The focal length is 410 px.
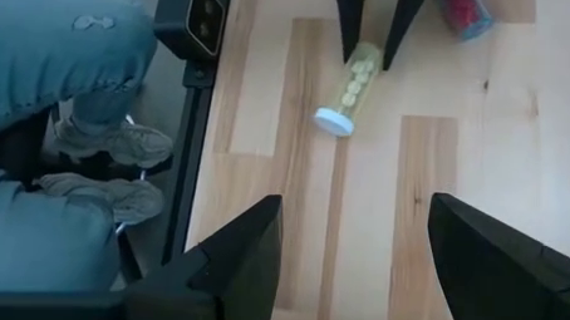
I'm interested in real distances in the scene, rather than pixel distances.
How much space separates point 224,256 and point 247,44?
26.9 centimetres

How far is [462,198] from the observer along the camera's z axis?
257 millimetres

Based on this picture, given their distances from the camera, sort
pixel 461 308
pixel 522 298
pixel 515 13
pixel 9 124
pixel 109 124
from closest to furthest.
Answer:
pixel 522 298, pixel 461 308, pixel 515 13, pixel 9 124, pixel 109 124

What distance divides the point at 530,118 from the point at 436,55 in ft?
0.250

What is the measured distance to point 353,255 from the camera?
266 millimetres

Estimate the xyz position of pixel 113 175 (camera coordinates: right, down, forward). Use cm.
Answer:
(-42.2, 3.6, 105.2)

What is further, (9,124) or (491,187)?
(9,124)

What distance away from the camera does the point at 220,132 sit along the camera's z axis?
308 mm

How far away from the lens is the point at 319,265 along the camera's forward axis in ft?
0.884

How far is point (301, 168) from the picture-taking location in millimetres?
287

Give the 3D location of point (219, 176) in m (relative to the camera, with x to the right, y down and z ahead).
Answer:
(-0.047, 0.011, 0.300)

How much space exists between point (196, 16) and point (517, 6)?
8.95 inches

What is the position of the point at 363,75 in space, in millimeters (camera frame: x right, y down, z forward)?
(55, -58, 278)

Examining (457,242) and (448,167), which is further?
(448,167)

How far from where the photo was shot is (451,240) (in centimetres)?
8.8

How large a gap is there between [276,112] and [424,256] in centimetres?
14.2

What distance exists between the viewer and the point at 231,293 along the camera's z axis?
2.58 inches

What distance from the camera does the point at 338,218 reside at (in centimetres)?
27.3

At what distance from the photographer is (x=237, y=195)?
0.294m

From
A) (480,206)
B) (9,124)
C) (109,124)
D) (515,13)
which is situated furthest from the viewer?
(109,124)

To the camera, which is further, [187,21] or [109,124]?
[109,124]

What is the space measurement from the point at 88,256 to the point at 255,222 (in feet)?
1.698
